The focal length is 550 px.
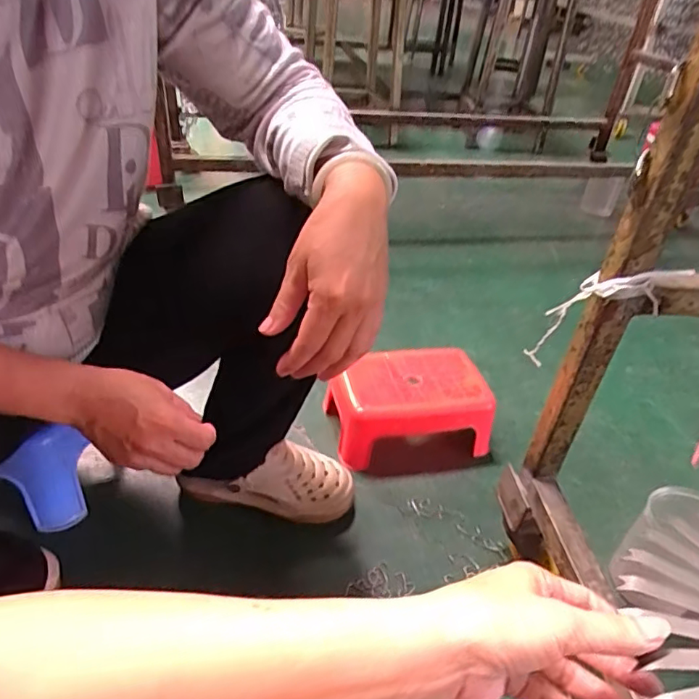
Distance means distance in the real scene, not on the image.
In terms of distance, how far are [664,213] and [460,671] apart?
0.388 m

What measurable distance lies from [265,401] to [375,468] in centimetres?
27.9

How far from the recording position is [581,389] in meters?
0.562

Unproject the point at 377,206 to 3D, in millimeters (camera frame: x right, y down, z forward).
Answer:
(20, -101, 393)

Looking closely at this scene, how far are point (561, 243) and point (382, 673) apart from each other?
1472 millimetres

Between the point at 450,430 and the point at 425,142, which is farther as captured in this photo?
the point at 425,142

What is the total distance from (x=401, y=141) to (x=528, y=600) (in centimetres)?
236.5

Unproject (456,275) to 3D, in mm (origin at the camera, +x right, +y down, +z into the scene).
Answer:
(275, -189, 1424)

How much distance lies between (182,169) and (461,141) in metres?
1.566

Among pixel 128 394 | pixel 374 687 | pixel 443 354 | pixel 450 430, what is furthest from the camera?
pixel 443 354

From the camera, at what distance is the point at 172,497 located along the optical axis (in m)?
0.764

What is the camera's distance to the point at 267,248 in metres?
0.538

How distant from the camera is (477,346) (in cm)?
114.9

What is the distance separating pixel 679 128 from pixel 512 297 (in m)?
0.911

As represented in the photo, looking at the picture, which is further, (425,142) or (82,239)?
(425,142)

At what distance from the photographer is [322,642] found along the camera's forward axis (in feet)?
0.789

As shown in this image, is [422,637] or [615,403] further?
[615,403]

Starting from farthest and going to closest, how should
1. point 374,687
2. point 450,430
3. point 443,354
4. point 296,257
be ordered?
point 443,354 > point 450,430 > point 296,257 > point 374,687

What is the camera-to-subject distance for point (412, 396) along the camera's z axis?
845mm

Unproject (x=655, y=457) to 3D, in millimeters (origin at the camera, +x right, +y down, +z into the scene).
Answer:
(529, 186, 957)

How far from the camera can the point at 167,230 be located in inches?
21.73

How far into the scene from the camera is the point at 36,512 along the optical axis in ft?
2.266

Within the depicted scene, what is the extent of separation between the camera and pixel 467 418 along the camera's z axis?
2.748ft
